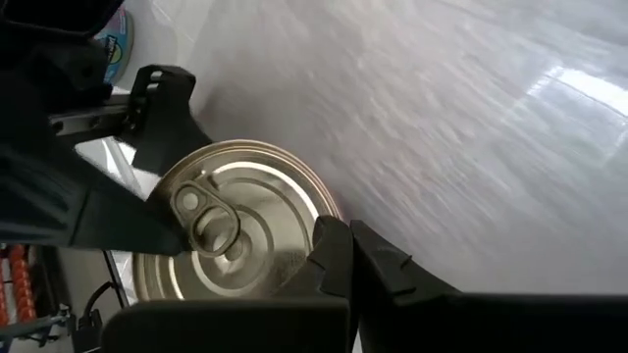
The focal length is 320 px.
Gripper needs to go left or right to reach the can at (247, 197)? Left
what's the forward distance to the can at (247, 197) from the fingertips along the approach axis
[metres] 0.021 m
